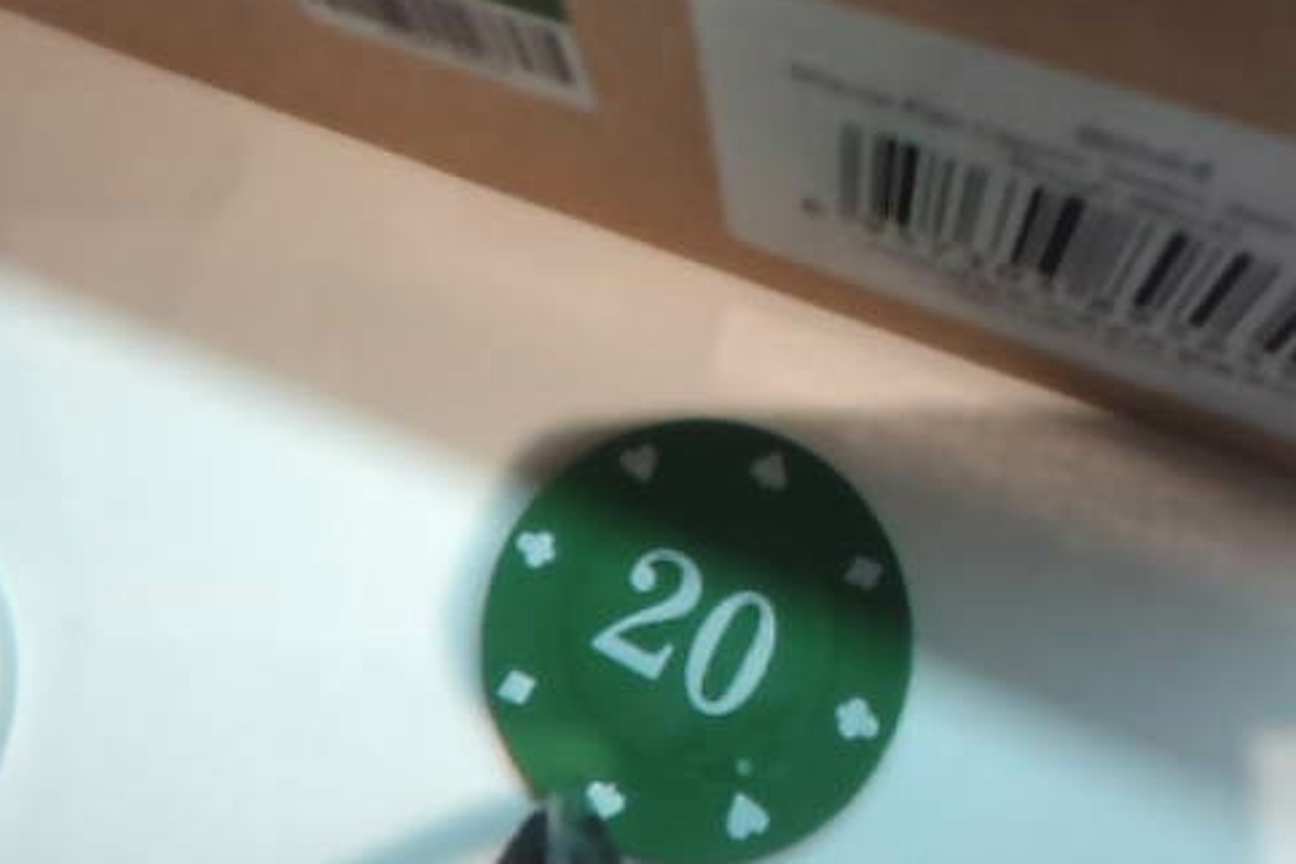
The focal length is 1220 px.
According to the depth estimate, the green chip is 11.0 cm from the camera.
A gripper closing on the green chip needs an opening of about 3.9 cm.
